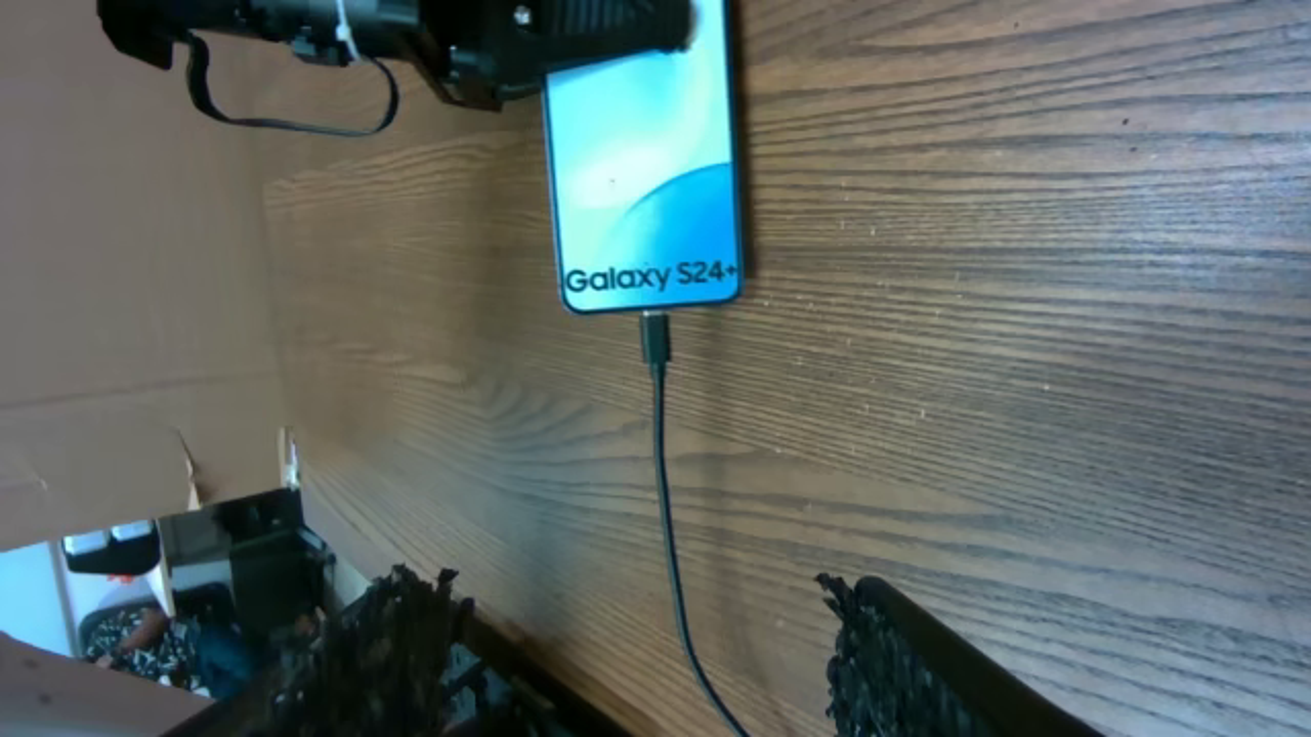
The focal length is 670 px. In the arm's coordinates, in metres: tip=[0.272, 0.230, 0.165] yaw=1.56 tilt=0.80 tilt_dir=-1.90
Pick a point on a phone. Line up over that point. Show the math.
Phone: at (640, 109)
Going straight down, the gripper lands at: (1023, 398)
Offset right in the image ≈ -0.138 m
Offset up in the image ≈ 0.102 m
Image right, in the arm's axes = (cos(yaw), sin(yaw)) = (cos(1.56), sin(1.56)) = (0.011, 1.000)
Image up, in the arm's axes = (-sin(yaw), cos(yaw)) = (-1.000, 0.011)
Move = offset right × image right + offset up × image up = -0.138 × (0.011, 1.000) + 0.102 × (-1.000, 0.011) = (-0.104, -0.137) m
Target = tip + move = (0.272, 0.230) + (-0.104, -0.137) = (0.168, 0.093) m
Distance to move = √((-0.104)² + (-0.137)²) = 0.172 m
Lined up before the move (within 0.02 m)? 0.172 ≥ 0.02, so no
